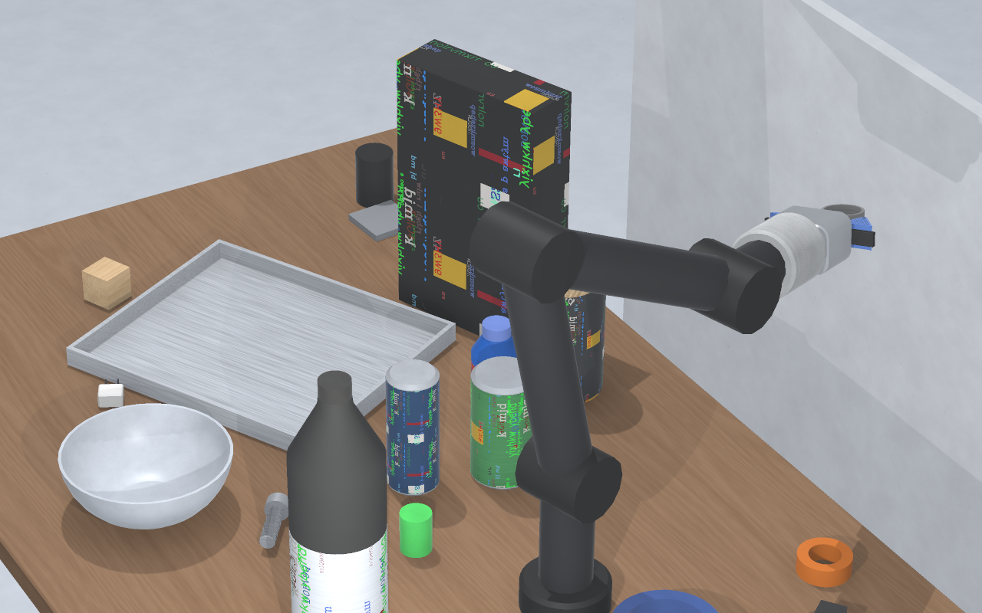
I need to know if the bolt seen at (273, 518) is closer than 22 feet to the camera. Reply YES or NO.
YES
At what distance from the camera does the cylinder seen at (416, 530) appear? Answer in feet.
about 9.1 feet
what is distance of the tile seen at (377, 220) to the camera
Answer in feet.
about 10.9 feet
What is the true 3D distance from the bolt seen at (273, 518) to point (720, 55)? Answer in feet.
about 3.2 feet
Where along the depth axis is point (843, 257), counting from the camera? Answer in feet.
about 9.1 feet
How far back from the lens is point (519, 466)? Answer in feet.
about 8.6 feet
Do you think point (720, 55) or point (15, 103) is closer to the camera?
point (720, 55)
